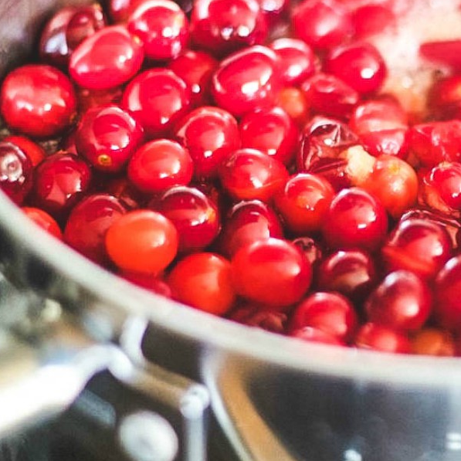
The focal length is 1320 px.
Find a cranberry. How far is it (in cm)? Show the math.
Position in the image: (270, 272)
Endpoints: (232, 263), (310, 282)
Span in the image = √((310 − 232)² + (282 − 263)²) = 80 px
Actual span ≈ 1.7 cm
Depth = focal length × actual span ÷ span in the image = 1320 × 1.7 ÷ 80 = 28.1 cm
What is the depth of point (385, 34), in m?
0.361
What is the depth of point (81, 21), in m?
0.328
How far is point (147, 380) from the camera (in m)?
0.240
